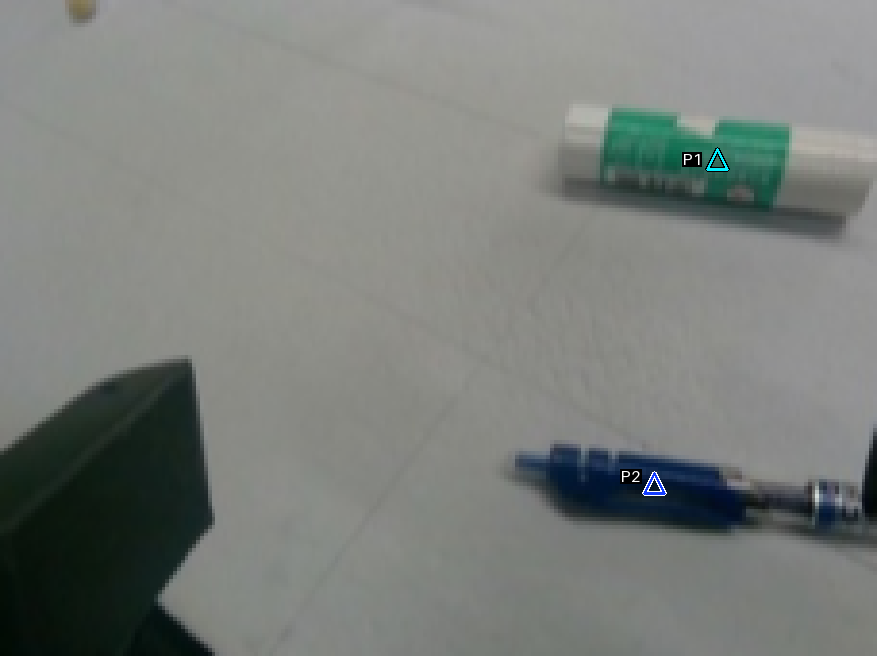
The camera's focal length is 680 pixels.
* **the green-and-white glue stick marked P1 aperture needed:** 26 mm.
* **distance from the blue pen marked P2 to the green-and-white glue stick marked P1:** 108 mm.
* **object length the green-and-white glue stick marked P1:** 99 mm.
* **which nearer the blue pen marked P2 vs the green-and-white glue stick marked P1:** The blue pen.
